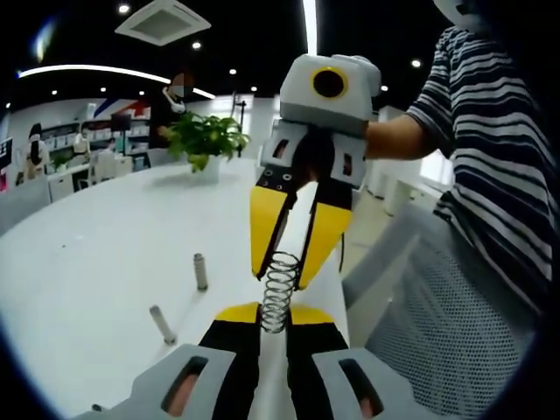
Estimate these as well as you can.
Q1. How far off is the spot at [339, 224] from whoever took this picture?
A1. 0.094 m

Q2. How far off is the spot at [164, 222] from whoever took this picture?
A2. 0.396 m

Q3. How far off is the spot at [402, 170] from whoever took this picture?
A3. 3.386 m

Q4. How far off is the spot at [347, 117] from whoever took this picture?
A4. 0.125 m

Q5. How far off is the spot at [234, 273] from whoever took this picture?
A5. 0.275 m

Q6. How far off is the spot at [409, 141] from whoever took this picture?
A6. 0.249 m

